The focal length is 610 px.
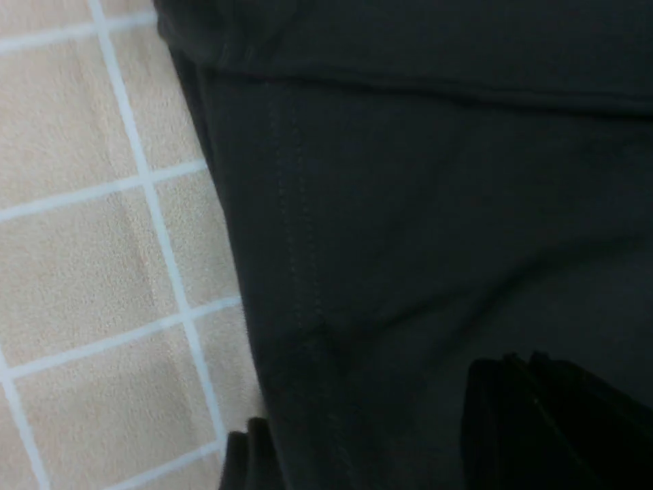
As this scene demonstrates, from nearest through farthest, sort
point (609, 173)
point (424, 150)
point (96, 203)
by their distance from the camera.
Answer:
1. point (96, 203)
2. point (424, 150)
3. point (609, 173)

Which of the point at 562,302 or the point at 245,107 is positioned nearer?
the point at 245,107

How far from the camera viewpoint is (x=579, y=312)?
21.3 centimetres

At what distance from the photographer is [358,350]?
187 mm

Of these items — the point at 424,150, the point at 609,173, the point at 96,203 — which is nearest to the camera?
the point at 96,203

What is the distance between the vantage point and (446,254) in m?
0.193

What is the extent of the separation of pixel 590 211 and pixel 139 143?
0.485ft

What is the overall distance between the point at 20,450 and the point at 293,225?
3.68 inches

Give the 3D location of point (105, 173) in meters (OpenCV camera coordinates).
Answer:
(-0.058, -0.019, 0.157)

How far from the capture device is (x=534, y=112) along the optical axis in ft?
0.657

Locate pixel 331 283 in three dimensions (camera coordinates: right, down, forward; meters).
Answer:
(0.001, 0.011, 0.179)

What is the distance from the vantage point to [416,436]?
7.54 inches

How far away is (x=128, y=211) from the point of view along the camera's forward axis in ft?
0.526

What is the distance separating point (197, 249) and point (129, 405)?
1.85 inches

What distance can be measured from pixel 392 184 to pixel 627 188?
0.292ft

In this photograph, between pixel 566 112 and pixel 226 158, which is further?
pixel 566 112

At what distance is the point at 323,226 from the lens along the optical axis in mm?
177

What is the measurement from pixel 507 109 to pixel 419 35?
0.124 ft

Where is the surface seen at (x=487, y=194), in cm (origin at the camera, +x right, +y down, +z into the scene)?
(5.0, -1.6, 19.6)

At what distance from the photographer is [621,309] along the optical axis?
217mm

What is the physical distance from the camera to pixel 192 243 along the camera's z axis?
0.550ft

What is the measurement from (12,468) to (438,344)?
4.96 inches
